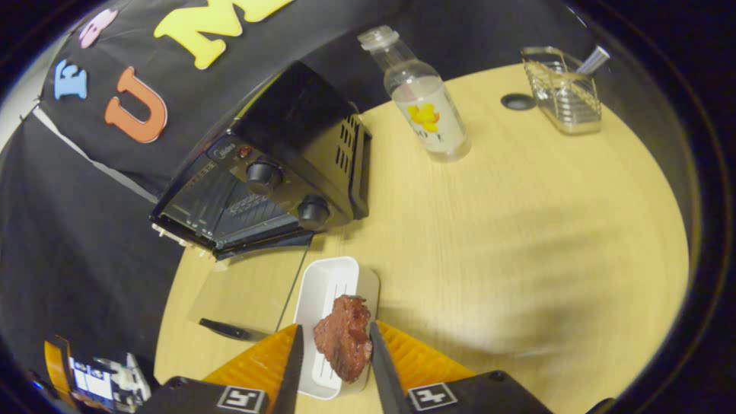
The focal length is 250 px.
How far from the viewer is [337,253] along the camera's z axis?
0.956 feet

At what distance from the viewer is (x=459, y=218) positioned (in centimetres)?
23.1

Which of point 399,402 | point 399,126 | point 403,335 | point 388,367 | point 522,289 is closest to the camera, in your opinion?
point 399,402

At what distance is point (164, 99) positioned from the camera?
1.404 feet

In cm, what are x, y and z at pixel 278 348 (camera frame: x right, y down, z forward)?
(-4.2, 8.1, 9.7)

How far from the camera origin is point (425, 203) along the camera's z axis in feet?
0.869

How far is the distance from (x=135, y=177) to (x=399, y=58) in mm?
952

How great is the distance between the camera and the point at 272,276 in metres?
0.321

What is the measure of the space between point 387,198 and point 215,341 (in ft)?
1.353

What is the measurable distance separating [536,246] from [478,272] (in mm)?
60

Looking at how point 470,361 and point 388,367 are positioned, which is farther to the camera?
point 470,361

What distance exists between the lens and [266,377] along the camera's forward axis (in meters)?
0.068

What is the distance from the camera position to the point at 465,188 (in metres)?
0.246

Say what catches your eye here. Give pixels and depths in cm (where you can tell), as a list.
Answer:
- wire basket (561, 88)
- white tray (329, 294)
- small clear bottle (423, 107)
- oven (275, 172): 20.5 cm

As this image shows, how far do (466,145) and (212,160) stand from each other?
26.9cm

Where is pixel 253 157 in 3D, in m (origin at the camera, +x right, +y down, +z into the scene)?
(-0.097, -0.052, 0.192)

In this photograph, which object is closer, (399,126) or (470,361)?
(470,361)

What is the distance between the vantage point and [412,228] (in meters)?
0.254
